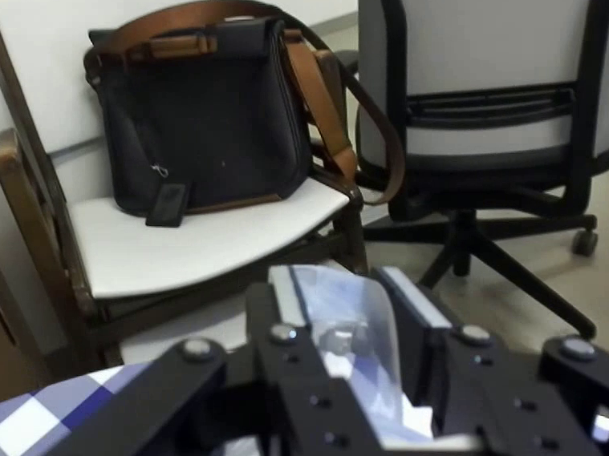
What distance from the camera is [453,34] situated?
42.12 inches

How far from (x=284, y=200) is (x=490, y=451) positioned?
3.258 ft

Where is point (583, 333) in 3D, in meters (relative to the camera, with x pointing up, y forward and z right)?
(-0.244, 1.443, 0.631)

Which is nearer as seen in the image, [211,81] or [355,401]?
[355,401]

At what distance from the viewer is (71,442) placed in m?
0.089

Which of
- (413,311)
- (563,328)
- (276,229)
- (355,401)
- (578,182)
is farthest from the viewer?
(563,328)

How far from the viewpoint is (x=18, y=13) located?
1.083 meters

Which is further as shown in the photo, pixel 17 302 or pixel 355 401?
pixel 17 302

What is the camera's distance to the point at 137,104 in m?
1.100

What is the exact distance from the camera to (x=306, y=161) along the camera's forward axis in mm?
1084

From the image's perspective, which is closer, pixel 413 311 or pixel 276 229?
pixel 413 311

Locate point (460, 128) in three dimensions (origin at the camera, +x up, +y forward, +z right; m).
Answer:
(0.189, 1.173, 0.290)

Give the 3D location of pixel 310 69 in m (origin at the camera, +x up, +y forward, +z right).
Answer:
(0.269, 1.014, 0.008)

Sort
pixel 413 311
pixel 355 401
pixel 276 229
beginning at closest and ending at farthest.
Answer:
pixel 355 401
pixel 413 311
pixel 276 229

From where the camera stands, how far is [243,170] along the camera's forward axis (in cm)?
108.8

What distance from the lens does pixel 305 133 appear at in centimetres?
107.5

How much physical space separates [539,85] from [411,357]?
1064 mm

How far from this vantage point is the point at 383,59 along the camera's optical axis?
1.097 m

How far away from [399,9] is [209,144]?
404 mm

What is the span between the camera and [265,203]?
1.088 m

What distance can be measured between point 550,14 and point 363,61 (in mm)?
310

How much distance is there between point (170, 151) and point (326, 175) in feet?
0.993

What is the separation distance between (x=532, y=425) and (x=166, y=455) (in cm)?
5.9
